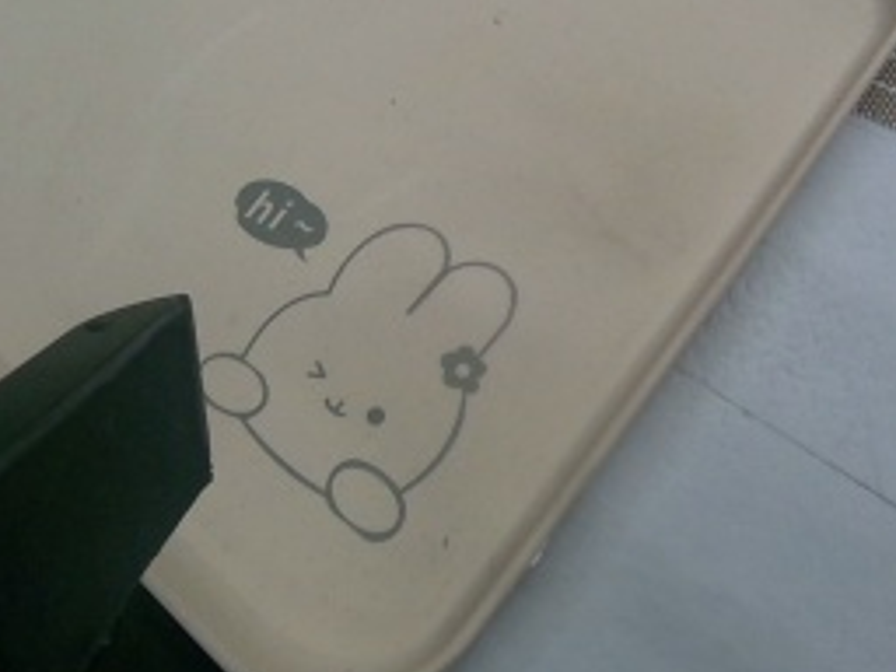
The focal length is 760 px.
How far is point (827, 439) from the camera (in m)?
0.172
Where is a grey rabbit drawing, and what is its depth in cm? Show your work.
Location: (351, 372)
Opposite edges: (283, 470), (468, 260)
Size in pixels = √((468 − 283)² + (470 − 260)²) = 280 px
Actual size ≈ 6.9 cm
Distance from the camera = focal length × actual size / size in pixels = 760 × 6.9 / 280 = 18.7 cm
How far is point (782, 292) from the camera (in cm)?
19.1
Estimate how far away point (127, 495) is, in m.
0.073
